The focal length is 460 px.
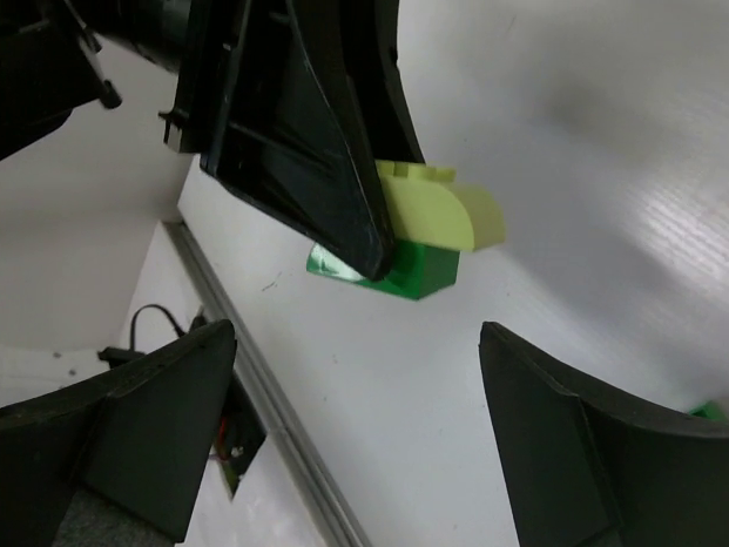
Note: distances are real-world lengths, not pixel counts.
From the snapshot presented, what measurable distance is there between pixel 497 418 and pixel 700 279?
0.550 feet

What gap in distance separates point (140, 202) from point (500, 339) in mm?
665

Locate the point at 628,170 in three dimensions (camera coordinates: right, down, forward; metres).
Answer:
(0.147, -0.057, 0.251)

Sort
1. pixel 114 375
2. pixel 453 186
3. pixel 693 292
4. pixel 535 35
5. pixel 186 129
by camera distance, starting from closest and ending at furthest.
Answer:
pixel 114 375
pixel 453 186
pixel 186 129
pixel 693 292
pixel 535 35

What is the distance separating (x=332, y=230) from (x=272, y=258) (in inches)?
13.85

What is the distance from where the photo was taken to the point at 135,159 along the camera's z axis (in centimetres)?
62.6

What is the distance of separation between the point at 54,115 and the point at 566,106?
274 millimetres

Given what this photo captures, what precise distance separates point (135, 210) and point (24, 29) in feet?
1.75

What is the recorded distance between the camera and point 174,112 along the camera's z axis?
0.563ft

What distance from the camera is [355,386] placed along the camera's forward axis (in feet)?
1.31

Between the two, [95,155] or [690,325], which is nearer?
[690,325]

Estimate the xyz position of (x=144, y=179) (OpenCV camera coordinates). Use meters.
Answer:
(-0.310, -0.133, 0.652)

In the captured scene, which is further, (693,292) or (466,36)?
(466,36)

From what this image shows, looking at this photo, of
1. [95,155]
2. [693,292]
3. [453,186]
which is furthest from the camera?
[95,155]

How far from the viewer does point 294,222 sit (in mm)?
161

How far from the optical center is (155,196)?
677mm

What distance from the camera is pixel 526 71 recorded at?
0.30 meters

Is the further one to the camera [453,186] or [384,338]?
[384,338]

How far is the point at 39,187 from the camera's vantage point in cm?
58.5

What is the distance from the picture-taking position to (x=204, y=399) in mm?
125

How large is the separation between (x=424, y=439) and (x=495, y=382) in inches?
9.23

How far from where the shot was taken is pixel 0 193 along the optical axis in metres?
0.57

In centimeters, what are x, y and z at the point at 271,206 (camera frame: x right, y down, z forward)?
(-3.3, -2.4, 16.6)
